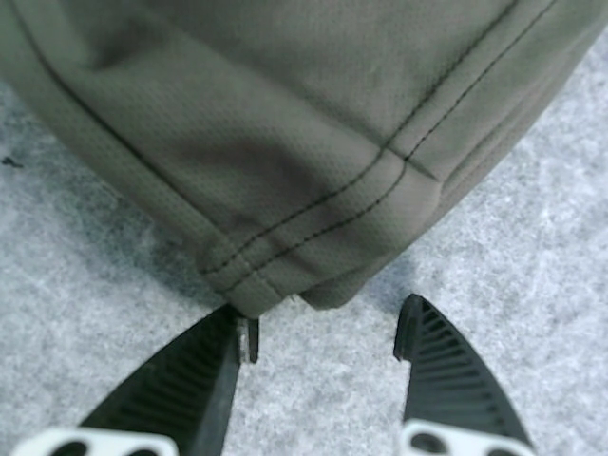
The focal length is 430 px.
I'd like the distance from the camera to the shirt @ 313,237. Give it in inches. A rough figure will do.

4

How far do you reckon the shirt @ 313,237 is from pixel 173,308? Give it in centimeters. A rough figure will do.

5

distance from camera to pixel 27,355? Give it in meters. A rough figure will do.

0.12

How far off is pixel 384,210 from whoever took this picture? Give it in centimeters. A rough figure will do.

10

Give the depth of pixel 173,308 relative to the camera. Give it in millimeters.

126

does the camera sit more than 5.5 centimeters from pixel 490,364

Yes.

